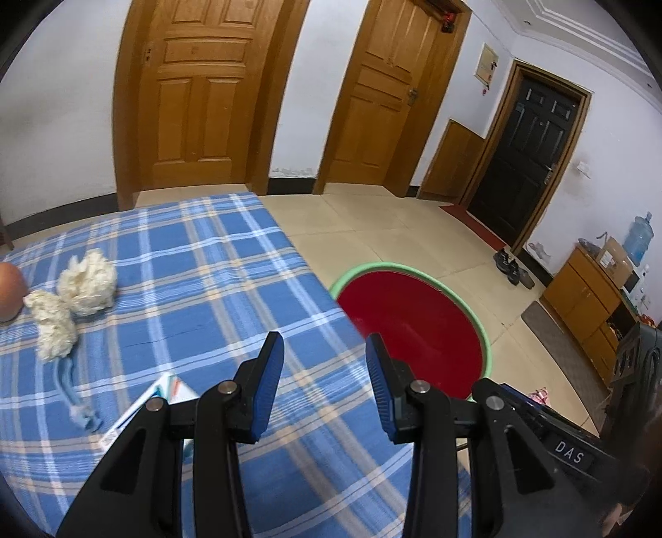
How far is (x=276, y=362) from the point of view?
4.23 inches

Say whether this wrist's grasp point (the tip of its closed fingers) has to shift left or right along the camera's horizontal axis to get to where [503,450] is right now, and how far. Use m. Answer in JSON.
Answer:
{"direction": "right", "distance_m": 0.049}

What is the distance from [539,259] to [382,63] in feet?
7.442

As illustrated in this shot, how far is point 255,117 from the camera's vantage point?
1.353m

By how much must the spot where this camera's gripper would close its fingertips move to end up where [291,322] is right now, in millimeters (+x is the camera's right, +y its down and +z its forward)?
(-35, 11, 108)

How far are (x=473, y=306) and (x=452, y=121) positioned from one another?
5.592 ft

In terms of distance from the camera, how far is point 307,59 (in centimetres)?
105.8

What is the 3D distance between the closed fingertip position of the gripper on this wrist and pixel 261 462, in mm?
109

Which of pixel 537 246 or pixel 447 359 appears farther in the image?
pixel 537 246

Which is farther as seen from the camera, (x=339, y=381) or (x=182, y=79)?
(x=182, y=79)

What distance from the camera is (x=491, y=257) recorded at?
6.071 ft

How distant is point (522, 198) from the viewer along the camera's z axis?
2.003 m

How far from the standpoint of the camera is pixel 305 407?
180 mm

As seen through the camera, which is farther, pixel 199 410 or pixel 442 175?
pixel 442 175

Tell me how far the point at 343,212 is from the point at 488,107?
206.4 centimetres

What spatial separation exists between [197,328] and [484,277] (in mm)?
1824

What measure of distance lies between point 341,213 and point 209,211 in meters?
1.386

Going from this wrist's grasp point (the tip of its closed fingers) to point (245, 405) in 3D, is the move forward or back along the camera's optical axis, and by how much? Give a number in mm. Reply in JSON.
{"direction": "back", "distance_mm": 60}

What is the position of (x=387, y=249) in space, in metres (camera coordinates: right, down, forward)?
(0.347, -0.143, 1.465)

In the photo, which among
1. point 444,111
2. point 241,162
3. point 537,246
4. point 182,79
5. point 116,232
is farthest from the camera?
point 537,246

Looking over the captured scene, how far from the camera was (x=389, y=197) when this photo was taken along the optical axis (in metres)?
2.150

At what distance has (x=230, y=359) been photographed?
194 mm

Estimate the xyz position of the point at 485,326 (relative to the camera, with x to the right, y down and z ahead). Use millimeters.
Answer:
(850, 282, 1167)

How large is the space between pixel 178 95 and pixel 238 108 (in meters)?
0.411

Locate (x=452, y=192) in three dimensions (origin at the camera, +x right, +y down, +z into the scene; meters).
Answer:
(1.423, -0.928, 2.548)

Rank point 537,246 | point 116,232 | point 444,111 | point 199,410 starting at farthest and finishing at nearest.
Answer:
point 537,246
point 444,111
point 116,232
point 199,410

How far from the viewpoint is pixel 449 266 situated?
1524mm
